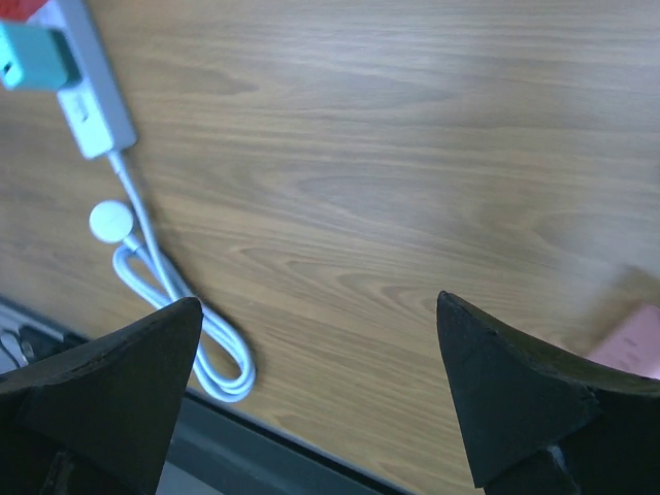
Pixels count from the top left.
Of the surface at <343, 470> and the surface at <320, 150>, which lies nearer to the camera? Use a full sentence.
Comparing how far the surface at <343, 470> and the surface at <320, 150> are from the camera, the nearer is the surface at <320, 150>.

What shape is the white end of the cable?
Round, like a flat disc

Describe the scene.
A wood-grain surface is seen from above, with two dark gripper fingers reaching in from the bottom corners. At the left are a pale power strip with a teal block on it and a looped white cable with a round end. A pink object sits at the lower right edge, and most of the surface between is empty.

Is the surface at <203, 179> less than 66 cm away from where the picture was taken?
yes

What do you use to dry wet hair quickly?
A hair dryer

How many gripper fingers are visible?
Two

Which one is closer up, the table at <361, 155> or the surface at <279, 337>? Use a full sentence.
Between the table at <361, 155> and the surface at <279, 337>, the one closer to the camera is the table at <361, 155>.

